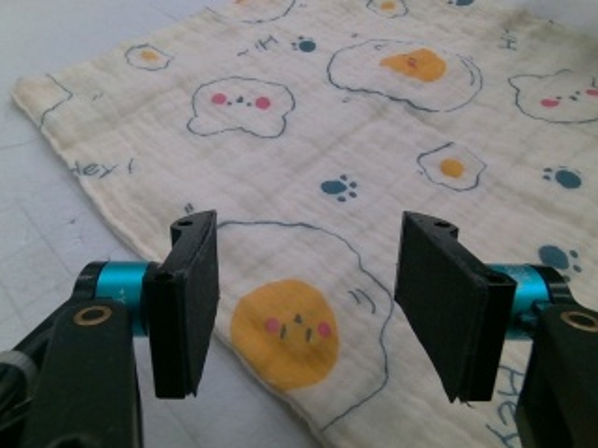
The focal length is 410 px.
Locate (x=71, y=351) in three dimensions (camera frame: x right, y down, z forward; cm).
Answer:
(-3.3, 1.8, 5.6)

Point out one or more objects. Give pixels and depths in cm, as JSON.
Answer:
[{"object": "cloth", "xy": [359, 140], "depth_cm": 19.6}]

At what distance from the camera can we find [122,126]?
0.627ft

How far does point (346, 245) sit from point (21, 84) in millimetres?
194

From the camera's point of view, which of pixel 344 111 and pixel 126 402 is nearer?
pixel 126 402

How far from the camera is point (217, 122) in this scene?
19.7 centimetres

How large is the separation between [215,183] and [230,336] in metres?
0.069

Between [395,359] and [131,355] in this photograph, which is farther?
[395,359]

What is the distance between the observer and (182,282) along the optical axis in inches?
2.77

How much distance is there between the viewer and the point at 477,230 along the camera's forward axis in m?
0.167

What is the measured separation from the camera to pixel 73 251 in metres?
0.145

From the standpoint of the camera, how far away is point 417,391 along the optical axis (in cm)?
12.5

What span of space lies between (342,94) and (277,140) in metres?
0.053

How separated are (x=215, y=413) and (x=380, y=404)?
48 mm

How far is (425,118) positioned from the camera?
0.692 feet

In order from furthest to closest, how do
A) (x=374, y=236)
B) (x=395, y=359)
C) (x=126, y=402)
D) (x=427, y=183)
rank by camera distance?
(x=427, y=183) → (x=374, y=236) → (x=395, y=359) → (x=126, y=402)

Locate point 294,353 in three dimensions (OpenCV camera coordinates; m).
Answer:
(-0.002, 0.041, 0.128)

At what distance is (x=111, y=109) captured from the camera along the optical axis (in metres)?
0.199
